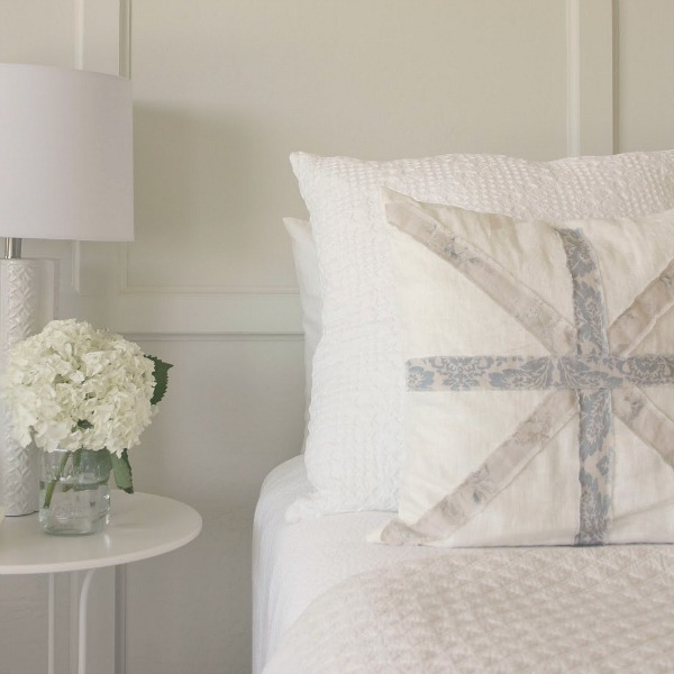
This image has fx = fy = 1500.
Question: Depth to the green leaf at pixel <160, 379>, please. (Unit: meters) Roughly is fine.
Answer: Measured from the camera, the green leaf at pixel <160, 379> is 2.1m away.

Question: Given 4m, is the glass mason jar nearer the camera than that?
Answer: yes

Question: What's the depth of the flower stem at pixel <55, 480> in this frame? (Unit: meters) Roughly is fine.
Answer: From the lens, the flower stem at pixel <55, 480> is about 2.0m away.

Question: Quick one: pixel <41, 121> or pixel <558, 421>, which is farther out from the camera?
Answer: Depth comparison of pixel <558, 421> and pixel <41, 121>: the farther is pixel <41, 121>.

Question: Is the camera more than 5m away from pixel <519, 208>?
Answer: no

Question: Is pixel <575, 526> more distant from the camera than 1m?
Answer: yes

